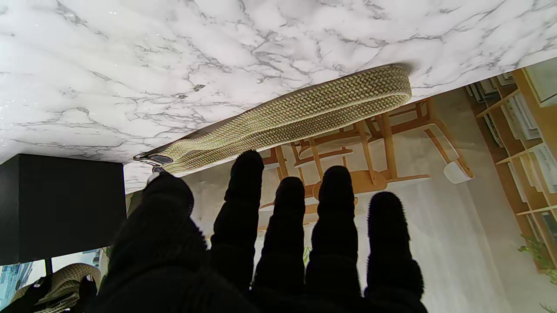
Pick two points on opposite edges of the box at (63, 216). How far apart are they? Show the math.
True size ≈ 14.3 cm
Edge pixels: (63, 158), (63, 254)
Size in pixels = 254 - 158 = 96 px
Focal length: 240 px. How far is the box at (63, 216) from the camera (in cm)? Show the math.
Depth = focal length × true size / size in pixels = 240 × 14.3 / 96 = 35.8 cm
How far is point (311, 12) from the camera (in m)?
0.171
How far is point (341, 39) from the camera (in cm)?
20.4
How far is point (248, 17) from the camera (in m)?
0.164
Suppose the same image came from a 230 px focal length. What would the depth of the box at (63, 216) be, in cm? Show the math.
Depth = focal length × true size / size in pixels = 230 × 14.3 / 96 = 34.3 cm
